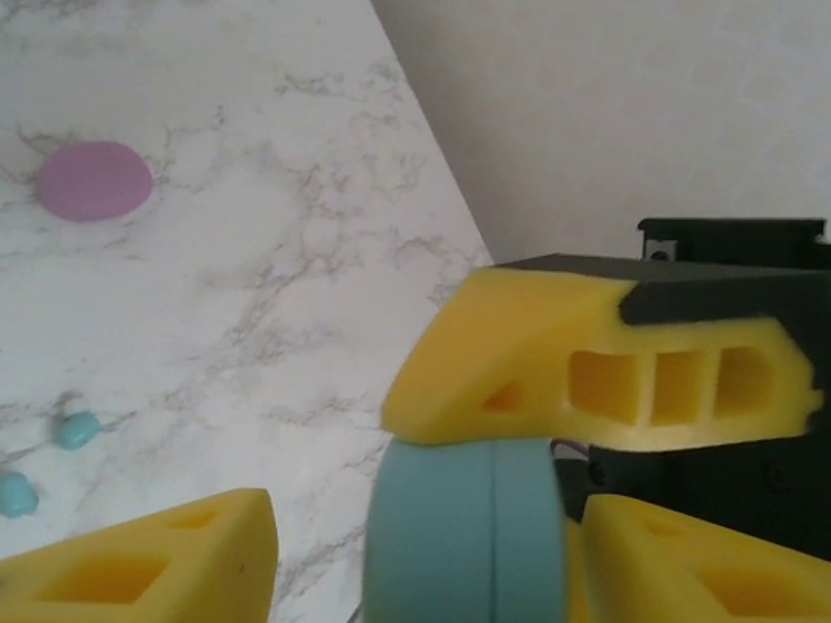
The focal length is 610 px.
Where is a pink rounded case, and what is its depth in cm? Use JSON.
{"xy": [93, 180], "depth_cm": 32.9}
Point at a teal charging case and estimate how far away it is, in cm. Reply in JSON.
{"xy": [465, 571], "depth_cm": 7.3}
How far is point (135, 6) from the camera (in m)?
0.404
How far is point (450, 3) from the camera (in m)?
0.659
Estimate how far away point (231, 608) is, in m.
0.075
